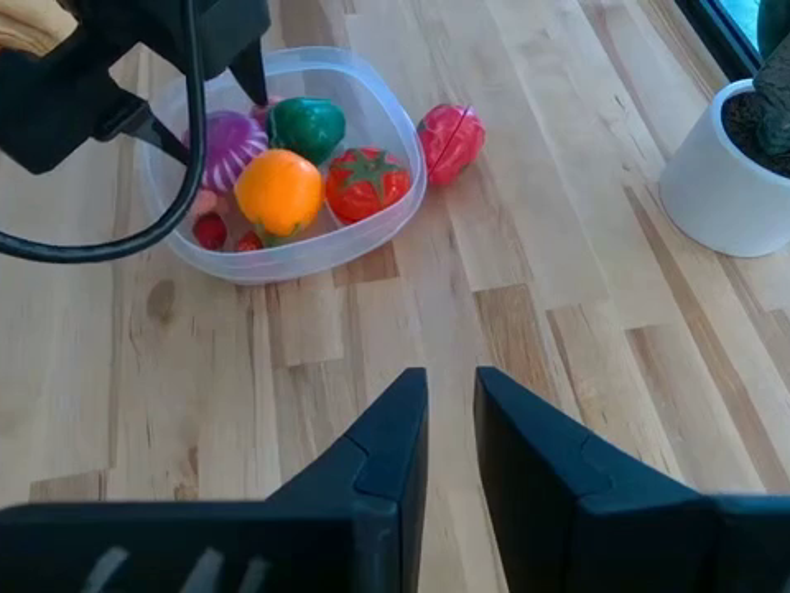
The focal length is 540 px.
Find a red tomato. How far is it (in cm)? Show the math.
Pixel: (369, 180)
Opposite edges: (328, 199), (398, 163)
Size in the image = √((398 − 328)² + (199 − 163)²) = 79 px
Real size ≈ 5.0 cm
Distance = focal length × real size ÷ size in the image = 540 × 5.0 ÷ 79 = 34.2 cm
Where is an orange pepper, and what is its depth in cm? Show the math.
Pixel: (282, 180)
Opposite edges: (246, 169), (314, 215)
Size in the image = √((314 − 246)² + (215 − 169)²) = 82 px
Real size ≈ 5.0 cm
Distance = focal length × real size ÷ size in the image = 540 × 5.0 ÷ 82 = 32.9 cm
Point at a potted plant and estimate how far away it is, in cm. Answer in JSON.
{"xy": [771, 157], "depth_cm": 33.4}
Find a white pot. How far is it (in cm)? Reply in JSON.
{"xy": [738, 206], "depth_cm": 34.5}
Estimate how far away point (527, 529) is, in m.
0.073
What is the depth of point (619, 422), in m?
0.323
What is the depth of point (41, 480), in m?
0.293
